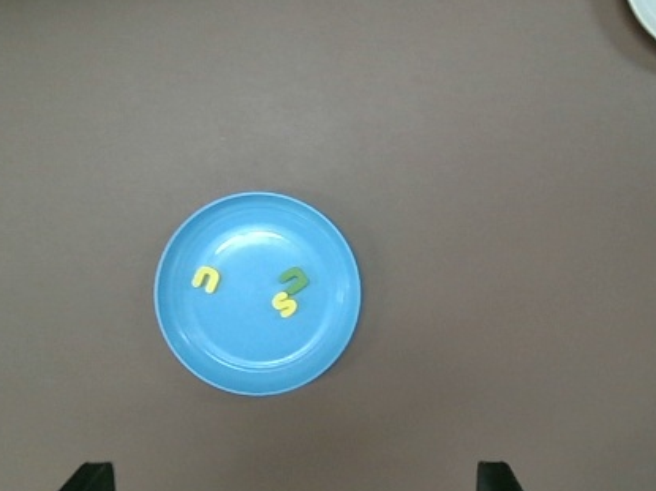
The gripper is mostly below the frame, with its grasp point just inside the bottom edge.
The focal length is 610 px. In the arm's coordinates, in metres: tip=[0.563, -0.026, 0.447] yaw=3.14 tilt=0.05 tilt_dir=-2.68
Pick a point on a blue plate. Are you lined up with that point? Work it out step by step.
Blue plate: pixel (256, 332)
Going straight down, the gripper lands at: (306, 278)
Offset right in the picture: about -0.051 m
Offset up in the picture: about -0.052 m
Picture right, in the arm's axes = (cos(yaw), sin(yaw)) = (cos(3.14), sin(3.14)) = (-1.000, 0.002)
Picture up, in the arm's axes = (-sin(yaw), cos(yaw)) = (-0.002, -1.000)
Move = offset right * picture right + offset up * picture up = -0.051 * (-1.000, 0.002) + (-0.052) * (-0.002, -1.000) = (0.051, 0.052) m
Goal = tip + move = (0.563, -0.026) + (0.051, 0.052) = (0.614, 0.026) m
Distance to move = sqrt(0.051^2 + 0.052^2) = 0.073 m
Lined up (within 0.02 m)? 0.073 >= 0.02, so no
